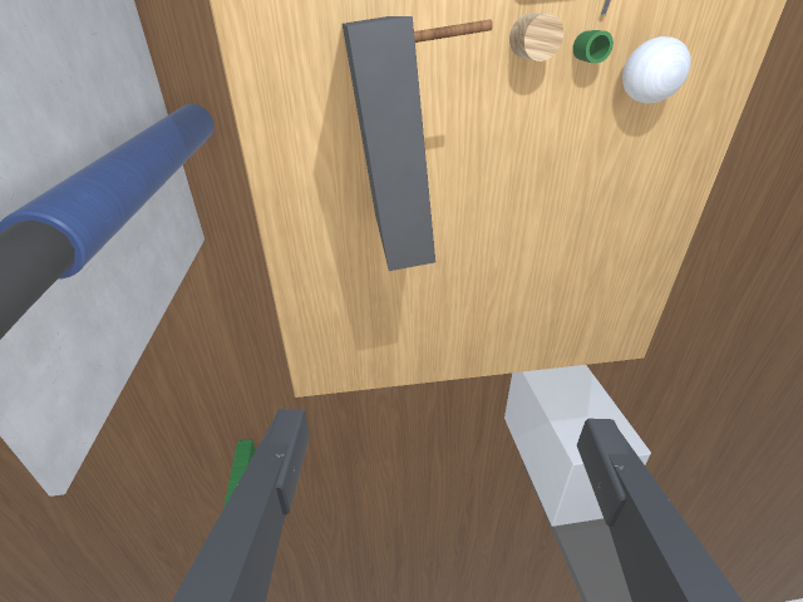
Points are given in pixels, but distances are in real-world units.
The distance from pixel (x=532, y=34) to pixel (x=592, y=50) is 0.103 m.
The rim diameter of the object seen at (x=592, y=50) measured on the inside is 0.023 m.
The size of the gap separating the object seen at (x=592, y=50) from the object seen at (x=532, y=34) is 0.034 m.
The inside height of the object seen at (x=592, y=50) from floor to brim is 0.029 m.
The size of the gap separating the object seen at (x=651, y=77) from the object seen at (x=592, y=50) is 0.029 m.
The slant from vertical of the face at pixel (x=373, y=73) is 90 degrees.
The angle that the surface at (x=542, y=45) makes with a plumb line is 90 degrees.
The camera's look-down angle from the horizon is 55 degrees.
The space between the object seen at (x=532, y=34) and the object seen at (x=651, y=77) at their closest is 0.094 m.
